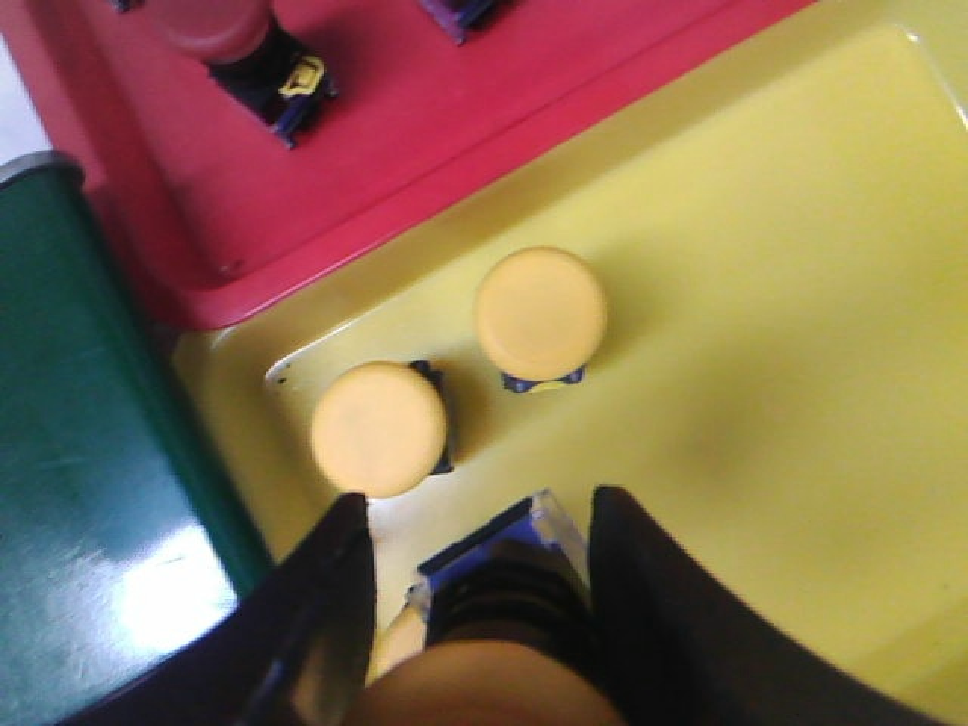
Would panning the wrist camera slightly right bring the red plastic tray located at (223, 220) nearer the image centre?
no
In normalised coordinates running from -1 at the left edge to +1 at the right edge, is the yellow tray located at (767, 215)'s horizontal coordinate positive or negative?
positive
